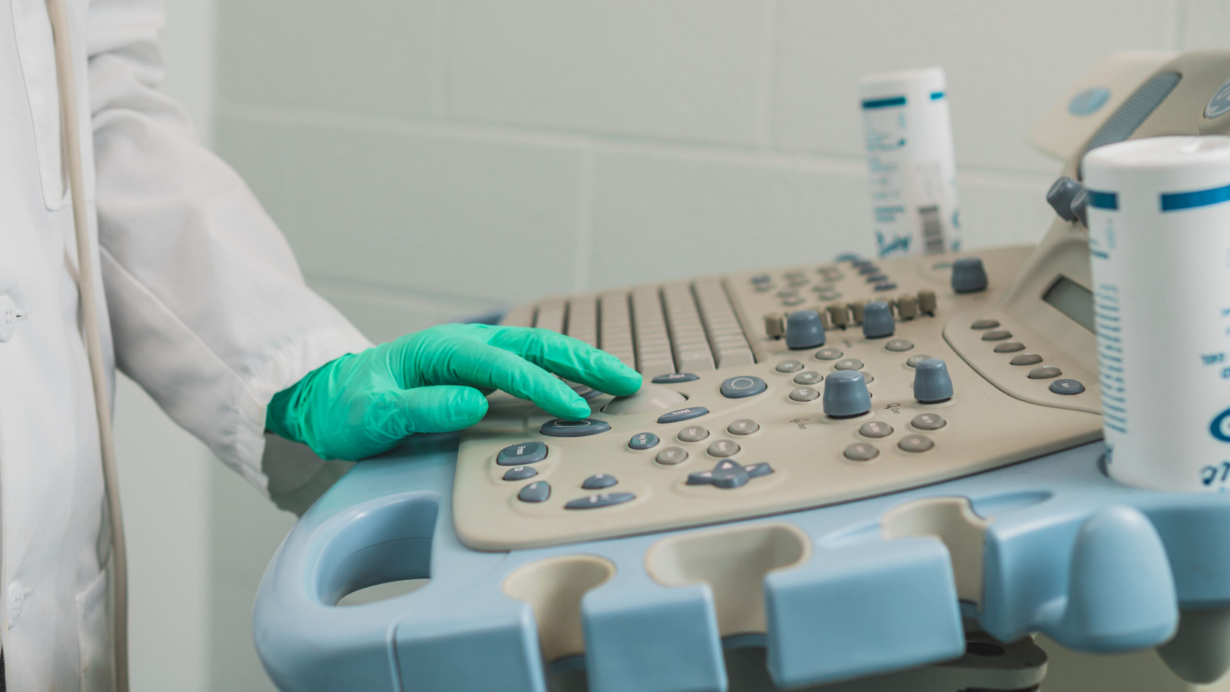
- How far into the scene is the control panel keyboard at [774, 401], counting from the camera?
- Depth: 651mm.
